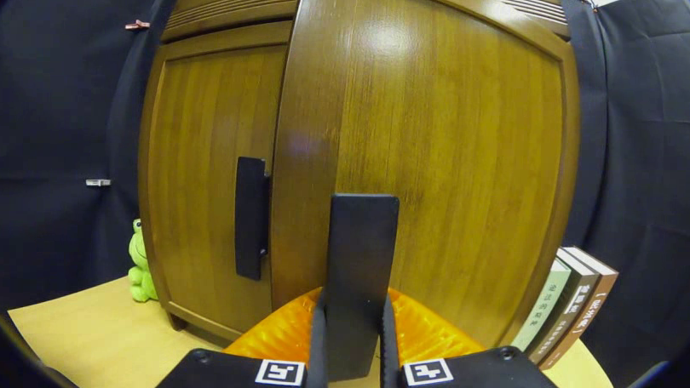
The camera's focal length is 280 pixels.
* **z offset point 258,48 from point 388,202:** 0.15 m
* **point 411,185 distance from lens:** 0.17 m
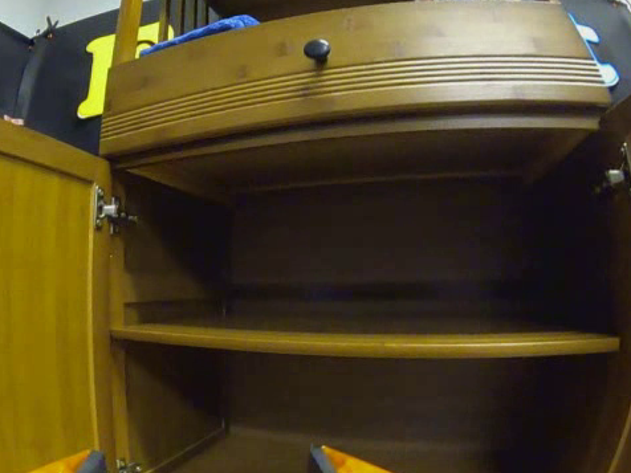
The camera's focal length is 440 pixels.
* **point 313,117 distance from lens:** 0.40 m
